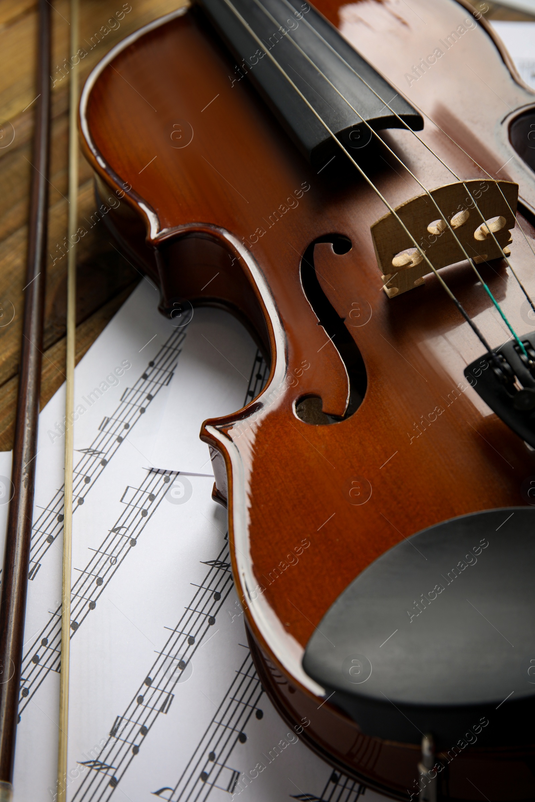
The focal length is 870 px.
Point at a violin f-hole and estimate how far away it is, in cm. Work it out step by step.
Pixel: (334, 333)
Edges: (324, 236), (337, 422)
Span in the image = √((337 - 324)² + (422 - 236)²) = 186 px
Real span ≈ 5.0 cm
Distance from the camera = focal length × real span / span in the image = 870 × 5.0 / 186 = 23.4 cm
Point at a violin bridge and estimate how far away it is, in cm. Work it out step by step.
Pixel: (439, 233)
Edges: (378, 262), (517, 196)
Span in the image = √((517 - 378)² + (262 - 196)²) = 154 px
Real span ≈ 4.0 cm
Distance from the camera = focal length × real span / span in the image = 870 × 4.0 / 154 = 22.6 cm
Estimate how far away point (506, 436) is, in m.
0.208
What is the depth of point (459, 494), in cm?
20.3
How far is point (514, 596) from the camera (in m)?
0.182
